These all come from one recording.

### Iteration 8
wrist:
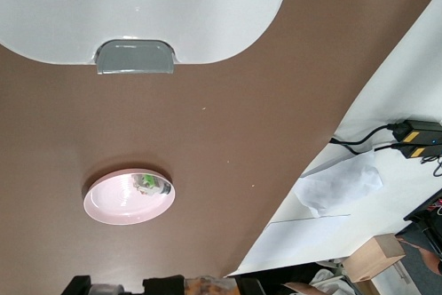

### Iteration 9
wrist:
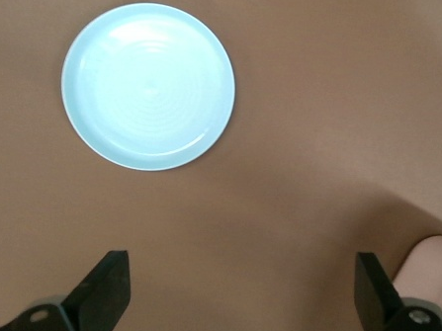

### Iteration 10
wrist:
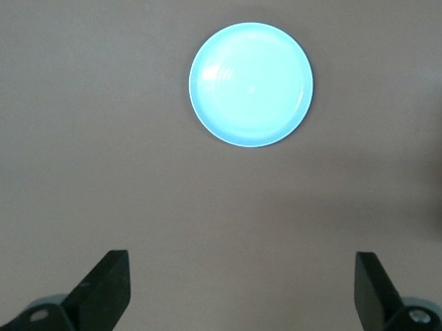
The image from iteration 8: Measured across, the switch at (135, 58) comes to 0.026 m.
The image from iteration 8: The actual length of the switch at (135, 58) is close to 0.061 m.
